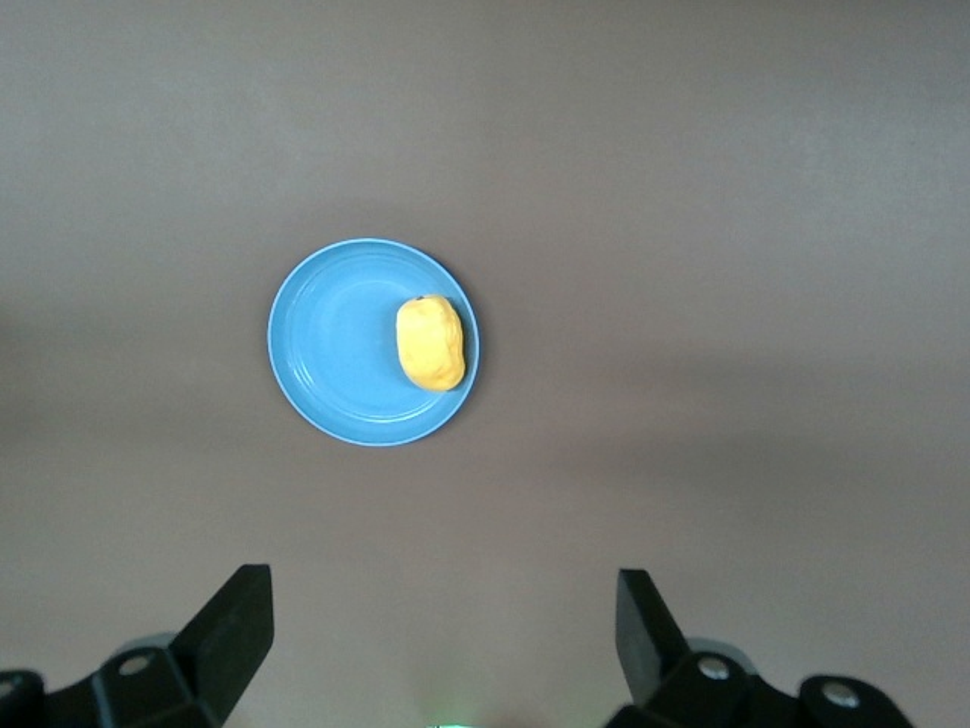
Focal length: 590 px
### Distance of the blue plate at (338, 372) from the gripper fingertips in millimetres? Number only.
433

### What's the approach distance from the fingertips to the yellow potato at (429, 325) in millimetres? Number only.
361

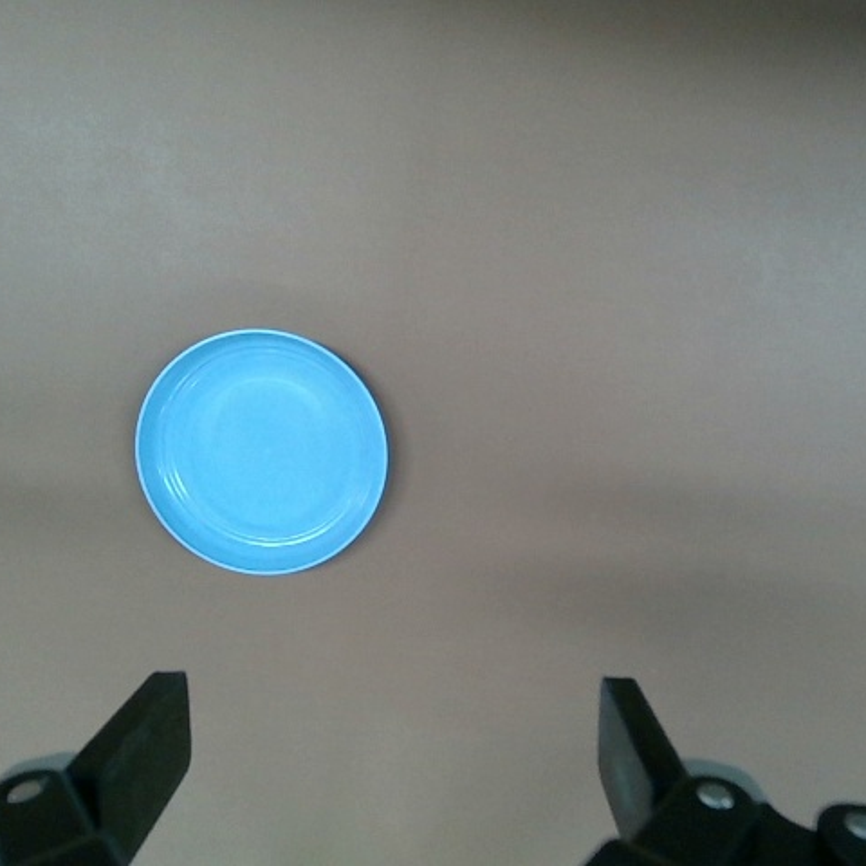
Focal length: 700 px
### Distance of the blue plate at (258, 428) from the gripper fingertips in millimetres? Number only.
429

